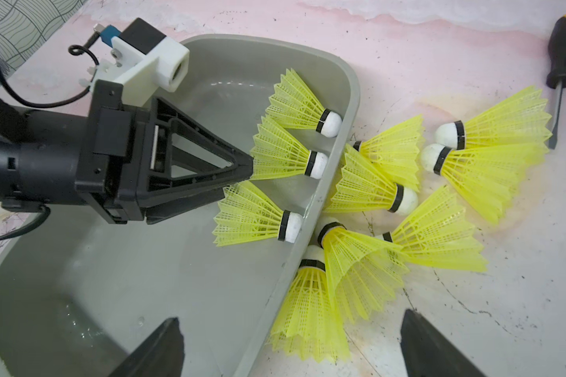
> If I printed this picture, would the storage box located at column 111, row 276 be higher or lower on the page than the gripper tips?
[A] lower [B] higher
B
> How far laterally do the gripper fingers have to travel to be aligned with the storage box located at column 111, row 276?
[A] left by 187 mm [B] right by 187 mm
A
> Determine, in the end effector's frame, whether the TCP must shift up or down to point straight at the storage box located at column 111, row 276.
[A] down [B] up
A
